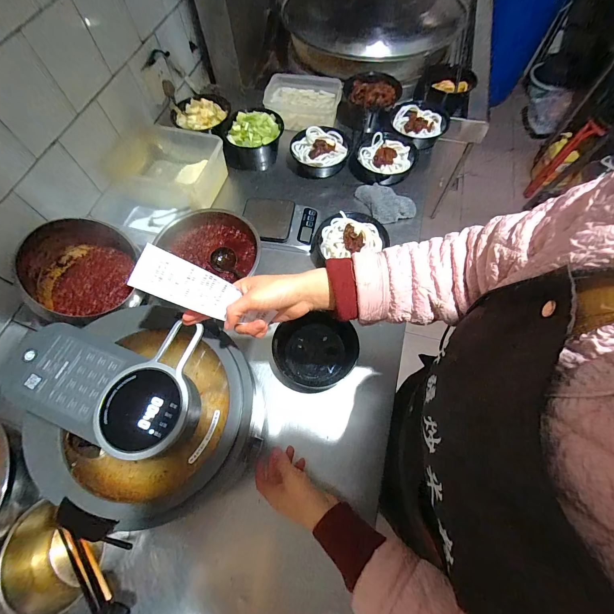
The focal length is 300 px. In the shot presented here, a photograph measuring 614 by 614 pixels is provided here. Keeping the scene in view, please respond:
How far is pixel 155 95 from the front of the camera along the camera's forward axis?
0.874 meters

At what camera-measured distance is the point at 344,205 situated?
838 millimetres

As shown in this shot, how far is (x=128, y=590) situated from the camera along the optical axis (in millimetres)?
473

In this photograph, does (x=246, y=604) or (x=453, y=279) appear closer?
(x=453, y=279)

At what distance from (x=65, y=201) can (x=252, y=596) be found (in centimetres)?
88.2

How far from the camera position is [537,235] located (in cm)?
28.2

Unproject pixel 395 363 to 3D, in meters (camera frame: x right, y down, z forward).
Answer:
(0.231, 0.148, 0.783)

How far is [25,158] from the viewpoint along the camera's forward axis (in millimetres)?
605

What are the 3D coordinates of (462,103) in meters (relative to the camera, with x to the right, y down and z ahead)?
(0.538, -0.703, 1.065)

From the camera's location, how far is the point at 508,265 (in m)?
0.300

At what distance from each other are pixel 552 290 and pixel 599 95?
229.7 cm

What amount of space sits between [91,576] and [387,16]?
1.984 meters

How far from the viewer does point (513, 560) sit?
0.184m

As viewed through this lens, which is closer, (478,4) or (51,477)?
(51,477)

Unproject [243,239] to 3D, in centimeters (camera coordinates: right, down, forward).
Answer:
(-15.4, -16.3, 72.4)

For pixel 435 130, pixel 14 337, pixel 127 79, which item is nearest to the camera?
pixel 14 337

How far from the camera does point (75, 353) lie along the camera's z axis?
1.354 feet

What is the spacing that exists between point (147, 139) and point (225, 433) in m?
0.870

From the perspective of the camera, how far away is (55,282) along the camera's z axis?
0.637 meters

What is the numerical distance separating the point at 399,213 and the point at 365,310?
0.509 metres

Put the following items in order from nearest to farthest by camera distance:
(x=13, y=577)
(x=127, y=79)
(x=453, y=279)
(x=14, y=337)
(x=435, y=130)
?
(x=453, y=279) → (x=13, y=577) → (x=14, y=337) → (x=127, y=79) → (x=435, y=130)

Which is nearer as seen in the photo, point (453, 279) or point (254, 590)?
point (453, 279)

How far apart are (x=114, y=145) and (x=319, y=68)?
77.8 centimetres
